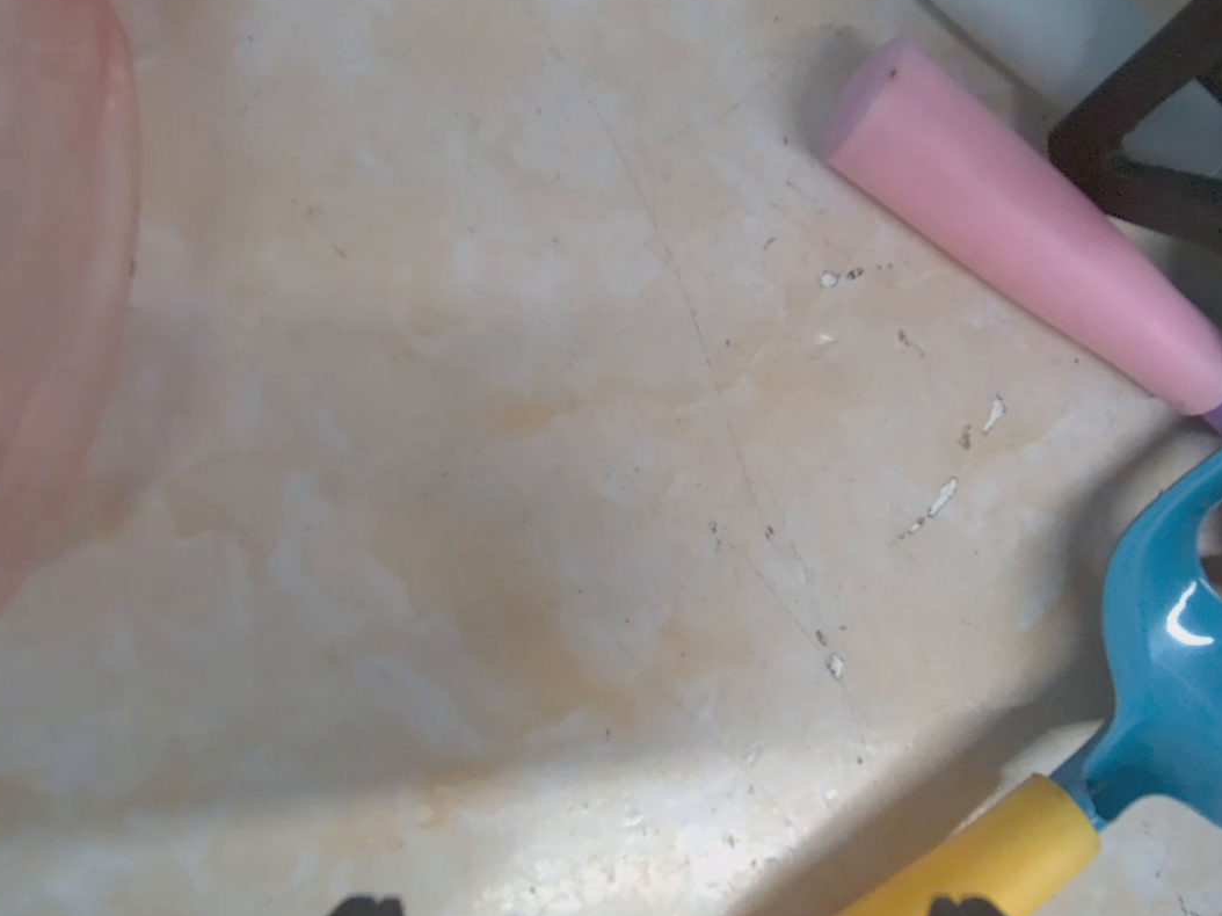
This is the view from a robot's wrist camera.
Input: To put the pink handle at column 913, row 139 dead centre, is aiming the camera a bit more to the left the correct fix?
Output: no
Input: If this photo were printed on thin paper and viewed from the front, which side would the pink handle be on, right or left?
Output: right
